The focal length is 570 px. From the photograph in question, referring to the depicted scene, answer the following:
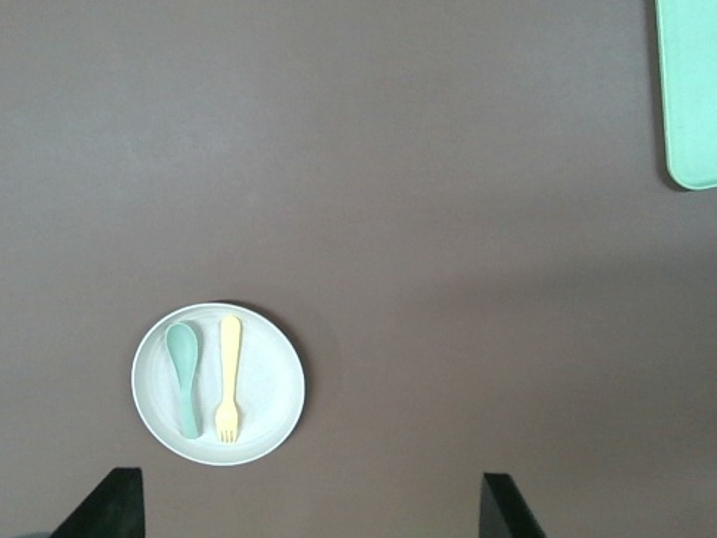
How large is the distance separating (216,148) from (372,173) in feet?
0.563

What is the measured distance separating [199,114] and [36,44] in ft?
0.603

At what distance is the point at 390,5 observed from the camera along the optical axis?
0.599 meters

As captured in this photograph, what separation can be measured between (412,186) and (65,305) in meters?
0.419

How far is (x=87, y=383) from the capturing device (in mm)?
667

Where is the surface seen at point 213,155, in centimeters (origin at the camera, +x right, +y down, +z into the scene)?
(-15.8, -12.3, 62.3)

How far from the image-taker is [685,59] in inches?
23.81

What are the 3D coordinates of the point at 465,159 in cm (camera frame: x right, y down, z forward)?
(11.6, -11.8, 62.7)

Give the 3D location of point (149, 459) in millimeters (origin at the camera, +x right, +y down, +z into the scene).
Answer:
(-256, 233, 685)

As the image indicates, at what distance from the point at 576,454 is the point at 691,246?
10.90 inches

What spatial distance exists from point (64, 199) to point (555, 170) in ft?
1.779

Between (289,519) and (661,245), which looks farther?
(289,519)

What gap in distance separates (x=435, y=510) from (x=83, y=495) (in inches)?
17.30

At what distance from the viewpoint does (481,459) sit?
68.8 centimetres

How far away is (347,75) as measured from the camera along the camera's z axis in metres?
0.611

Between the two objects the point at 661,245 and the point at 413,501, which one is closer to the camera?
the point at 661,245

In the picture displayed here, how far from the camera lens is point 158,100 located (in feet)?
2.009

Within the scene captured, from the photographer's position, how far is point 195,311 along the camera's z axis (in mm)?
651

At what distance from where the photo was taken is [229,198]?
631 millimetres

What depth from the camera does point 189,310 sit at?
0.649 meters

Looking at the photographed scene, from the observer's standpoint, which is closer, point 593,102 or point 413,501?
point 593,102
